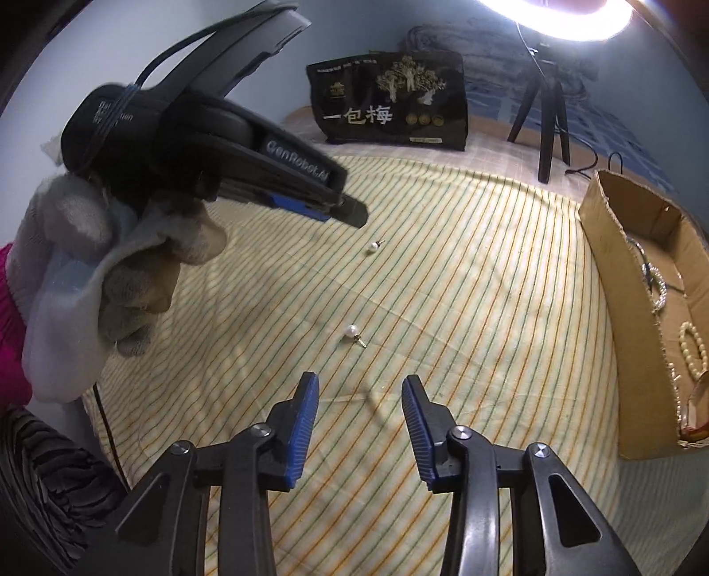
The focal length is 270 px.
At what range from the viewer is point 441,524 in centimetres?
11.2

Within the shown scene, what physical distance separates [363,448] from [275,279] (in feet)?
0.524

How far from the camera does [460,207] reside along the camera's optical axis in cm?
24.7

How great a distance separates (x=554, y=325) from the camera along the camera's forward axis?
0.162 meters

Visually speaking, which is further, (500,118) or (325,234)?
(500,118)

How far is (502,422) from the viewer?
5.43 inches

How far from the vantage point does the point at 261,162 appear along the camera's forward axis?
0.300 ft

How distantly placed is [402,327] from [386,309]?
19mm

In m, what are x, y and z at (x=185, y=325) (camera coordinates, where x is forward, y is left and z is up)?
(0.228, 0.167, -0.017)

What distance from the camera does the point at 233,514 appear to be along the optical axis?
4.2cm

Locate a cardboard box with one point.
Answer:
(621, 319)

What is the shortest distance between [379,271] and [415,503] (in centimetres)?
17.0

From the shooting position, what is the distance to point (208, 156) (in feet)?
0.258

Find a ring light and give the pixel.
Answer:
(553, 17)

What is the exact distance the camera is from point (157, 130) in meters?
0.059

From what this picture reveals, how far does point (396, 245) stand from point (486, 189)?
5.34 inches

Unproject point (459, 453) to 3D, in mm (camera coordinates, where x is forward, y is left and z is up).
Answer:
(68, -30, -43)

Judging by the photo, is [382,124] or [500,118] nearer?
[382,124]

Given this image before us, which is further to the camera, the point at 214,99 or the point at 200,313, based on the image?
the point at 200,313
